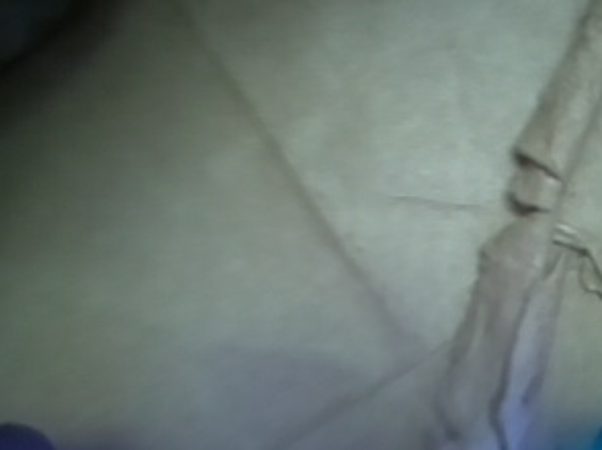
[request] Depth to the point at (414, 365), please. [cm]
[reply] 7.9 centimeters
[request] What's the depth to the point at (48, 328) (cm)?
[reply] 8.2 centimeters
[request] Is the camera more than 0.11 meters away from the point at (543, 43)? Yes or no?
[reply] No
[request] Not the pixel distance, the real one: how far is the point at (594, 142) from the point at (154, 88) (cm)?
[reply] 5.4 centimeters
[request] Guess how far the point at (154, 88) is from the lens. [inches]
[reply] 3.3 inches
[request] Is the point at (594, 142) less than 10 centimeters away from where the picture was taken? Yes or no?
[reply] Yes
